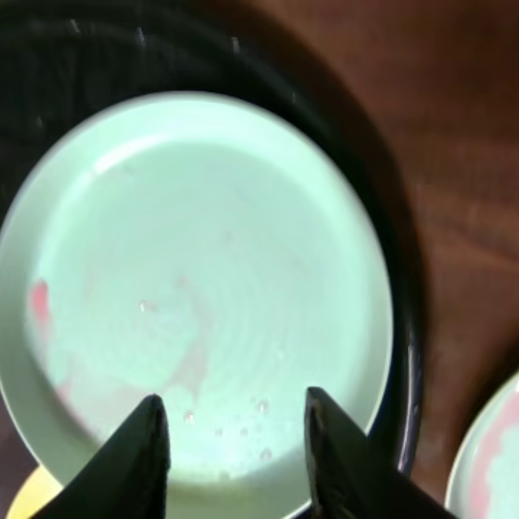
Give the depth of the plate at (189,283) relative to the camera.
0.223 m
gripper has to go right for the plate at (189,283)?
Nope
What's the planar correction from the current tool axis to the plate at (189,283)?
Left 0.016 m, down 0.033 m
